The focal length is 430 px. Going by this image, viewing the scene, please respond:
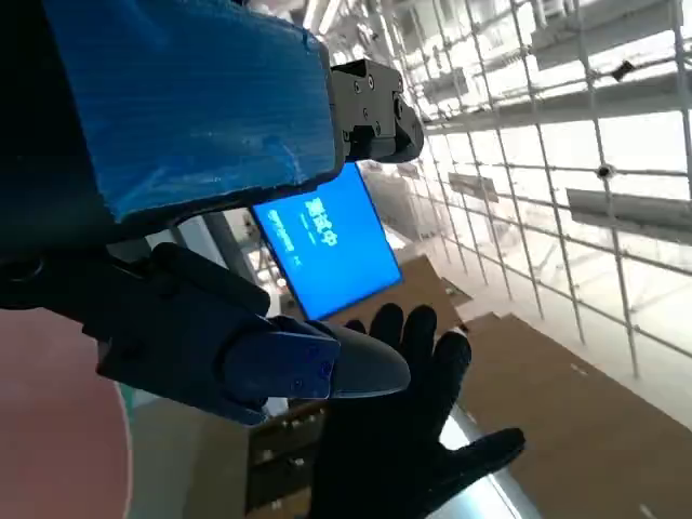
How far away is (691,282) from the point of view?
3010mm

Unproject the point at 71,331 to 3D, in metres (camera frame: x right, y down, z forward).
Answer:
(-0.192, 0.049, 0.295)

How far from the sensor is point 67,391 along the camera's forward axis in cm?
29.7

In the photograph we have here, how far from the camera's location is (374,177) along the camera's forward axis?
6389 mm

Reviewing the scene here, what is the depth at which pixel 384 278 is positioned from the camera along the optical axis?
53.96 inches

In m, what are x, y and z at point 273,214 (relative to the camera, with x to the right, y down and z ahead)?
(-0.208, -0.138, 1.233)

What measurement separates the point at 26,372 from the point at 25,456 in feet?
0.176

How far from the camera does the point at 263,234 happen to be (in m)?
1.237

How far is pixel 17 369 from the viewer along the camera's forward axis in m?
0.280

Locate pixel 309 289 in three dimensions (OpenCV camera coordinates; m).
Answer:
(-0.107, 0.083, 1.303)

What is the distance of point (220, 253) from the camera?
1.124 meters

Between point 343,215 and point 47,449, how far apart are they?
3.495 feet

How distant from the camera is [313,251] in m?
1.286

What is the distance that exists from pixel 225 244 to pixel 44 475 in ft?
2.980

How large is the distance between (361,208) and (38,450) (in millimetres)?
1100

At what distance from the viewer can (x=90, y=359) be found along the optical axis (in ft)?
0.993
